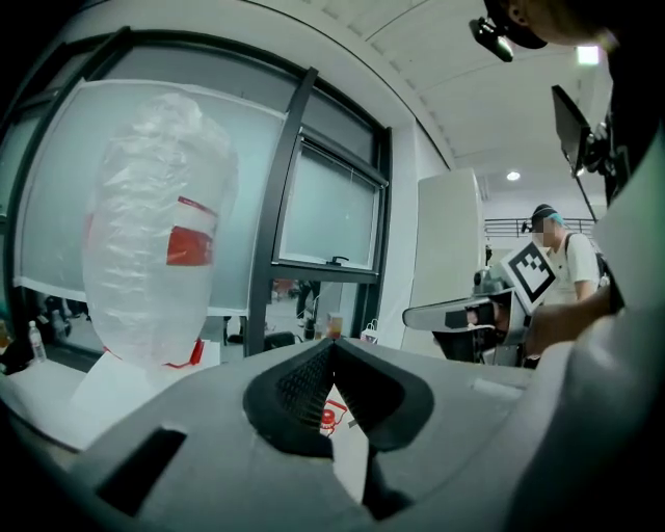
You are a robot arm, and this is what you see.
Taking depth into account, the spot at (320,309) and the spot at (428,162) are 69 inches apart.
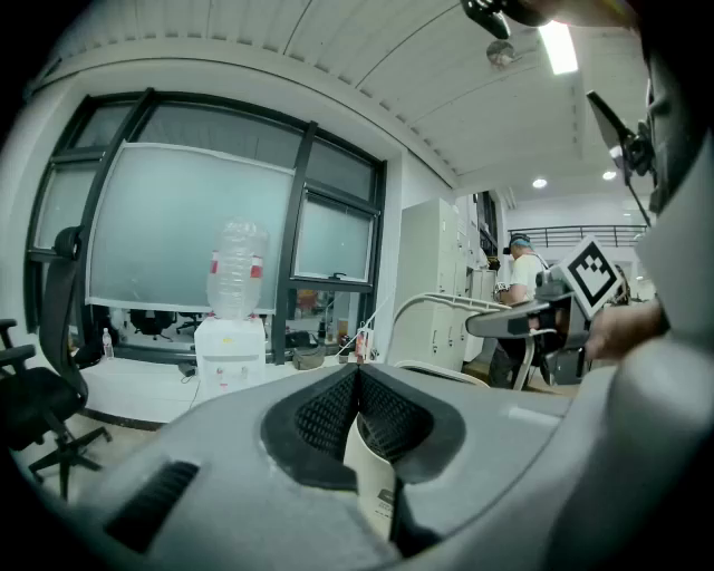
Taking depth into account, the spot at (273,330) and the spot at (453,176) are 122 inches apart.
